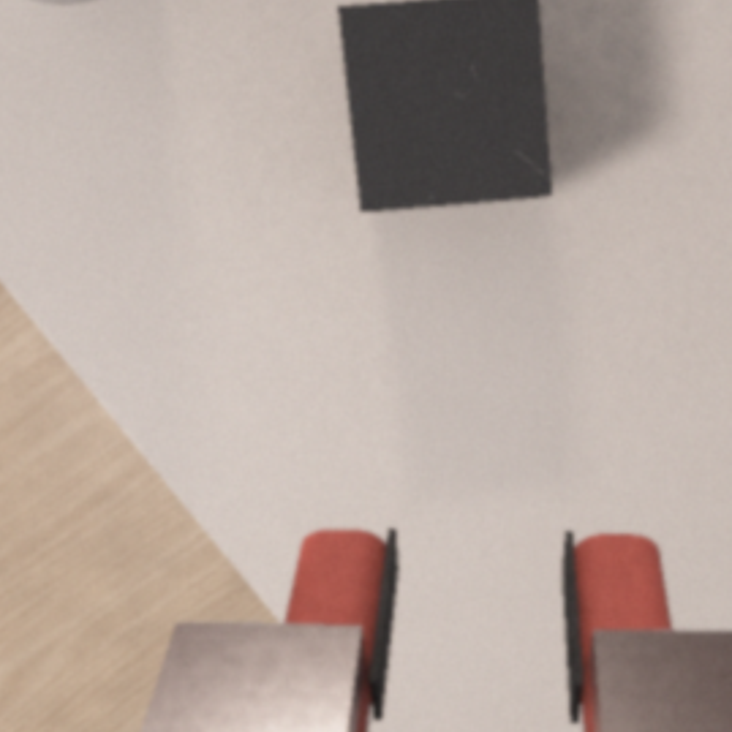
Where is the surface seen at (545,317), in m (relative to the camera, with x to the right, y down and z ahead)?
(0.062, -0.017, 0.321)

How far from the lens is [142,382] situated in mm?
336

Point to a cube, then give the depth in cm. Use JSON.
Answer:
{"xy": [447, 102], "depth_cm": 26.1}

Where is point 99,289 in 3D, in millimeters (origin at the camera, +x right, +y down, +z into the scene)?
(-87, -25, 332)

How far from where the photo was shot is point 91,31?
31.9 centimetres

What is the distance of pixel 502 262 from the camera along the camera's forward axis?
0.319 meters

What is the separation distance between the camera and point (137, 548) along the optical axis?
1.124 m

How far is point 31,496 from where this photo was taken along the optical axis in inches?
44.26

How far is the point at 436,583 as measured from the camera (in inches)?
13.34

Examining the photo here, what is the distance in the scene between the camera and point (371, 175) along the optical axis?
265 millimetres

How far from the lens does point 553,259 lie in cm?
31.7
